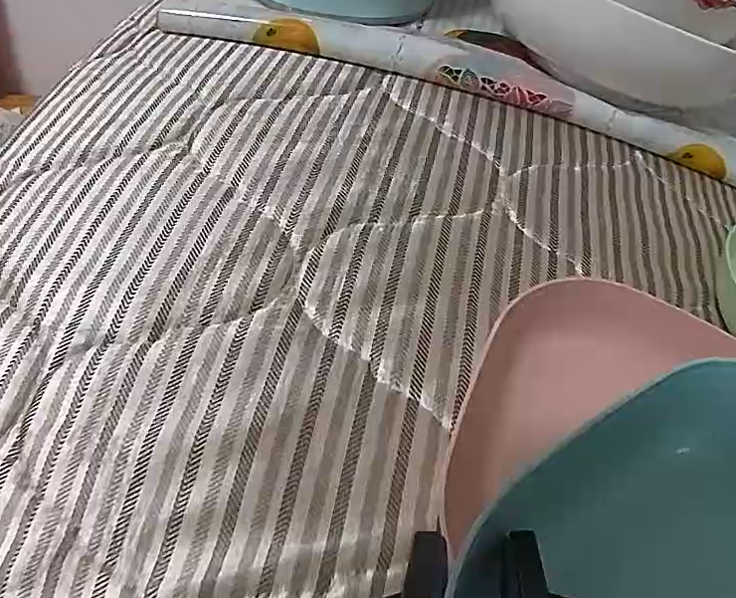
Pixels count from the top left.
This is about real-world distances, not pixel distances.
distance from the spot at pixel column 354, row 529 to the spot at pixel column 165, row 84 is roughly 0.251 m
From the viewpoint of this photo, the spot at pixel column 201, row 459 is 0.180 m away.
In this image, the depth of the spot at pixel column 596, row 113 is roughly 0.317 m.
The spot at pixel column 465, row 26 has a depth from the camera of 0.393 m.
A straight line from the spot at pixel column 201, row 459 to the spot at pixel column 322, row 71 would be 0.230 m long.
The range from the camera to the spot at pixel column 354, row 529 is 0.172 m.
